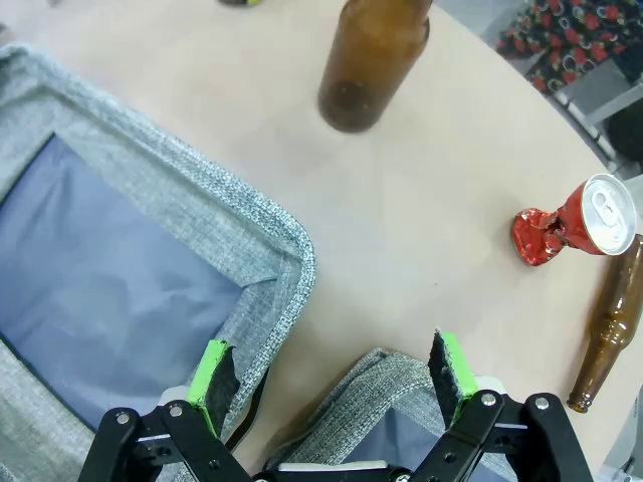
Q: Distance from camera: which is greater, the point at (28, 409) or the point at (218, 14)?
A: the point at (218, 14)
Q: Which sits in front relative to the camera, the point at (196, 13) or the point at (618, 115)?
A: the point at (196, 13)
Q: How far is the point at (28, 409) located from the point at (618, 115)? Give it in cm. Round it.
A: 213 cm
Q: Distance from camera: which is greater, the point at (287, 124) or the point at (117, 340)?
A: the point at (287, 124)
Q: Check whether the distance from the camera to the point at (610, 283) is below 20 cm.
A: no
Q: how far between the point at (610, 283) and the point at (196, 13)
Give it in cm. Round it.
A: 48 cm
